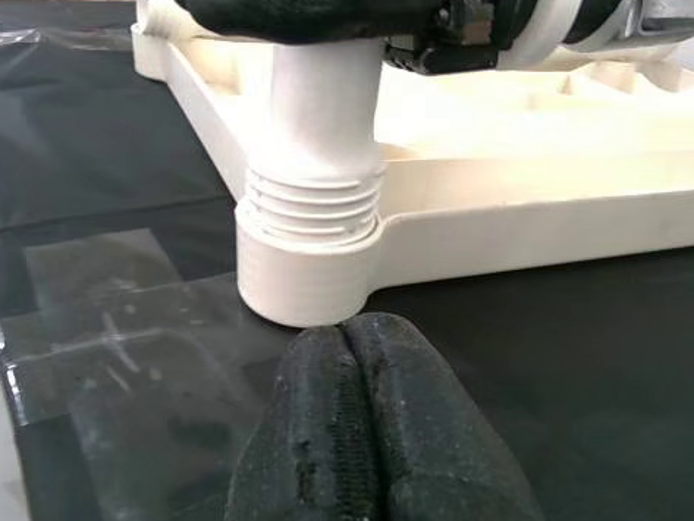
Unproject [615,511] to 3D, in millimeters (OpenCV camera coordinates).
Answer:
(76, 71, 171)

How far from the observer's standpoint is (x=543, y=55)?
0.600 feet

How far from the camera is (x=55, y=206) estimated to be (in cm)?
26.9

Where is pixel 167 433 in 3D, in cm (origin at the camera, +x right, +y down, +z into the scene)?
(-5.1, 5.0, 16.8)

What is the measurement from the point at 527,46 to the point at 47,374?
17.5 cm

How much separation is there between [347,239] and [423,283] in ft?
0.20

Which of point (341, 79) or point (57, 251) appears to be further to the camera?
point (57, 251)

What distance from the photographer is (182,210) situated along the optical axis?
282 mm

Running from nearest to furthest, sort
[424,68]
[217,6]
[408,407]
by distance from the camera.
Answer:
1. [408,407]
2. [217,6]
3. [424,68]

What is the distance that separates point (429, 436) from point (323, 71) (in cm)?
11.8

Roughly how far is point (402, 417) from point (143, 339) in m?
0.15

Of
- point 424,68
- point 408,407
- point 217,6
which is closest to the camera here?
point 408,407

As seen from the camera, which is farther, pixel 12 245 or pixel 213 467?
pixel 12 245

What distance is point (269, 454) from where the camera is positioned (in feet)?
0.22

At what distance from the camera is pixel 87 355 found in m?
0.19

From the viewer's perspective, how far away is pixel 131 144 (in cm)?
33.5

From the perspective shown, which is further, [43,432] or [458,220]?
[458,220]

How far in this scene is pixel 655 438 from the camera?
20.1 cm

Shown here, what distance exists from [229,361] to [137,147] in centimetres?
18.4

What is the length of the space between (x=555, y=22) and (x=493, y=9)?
0.78 inches

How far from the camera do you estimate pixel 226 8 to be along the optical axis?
13.0 cm

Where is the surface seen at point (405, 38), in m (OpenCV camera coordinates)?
(0.016, -0.062, 0.172)

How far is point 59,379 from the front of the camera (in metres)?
0.18
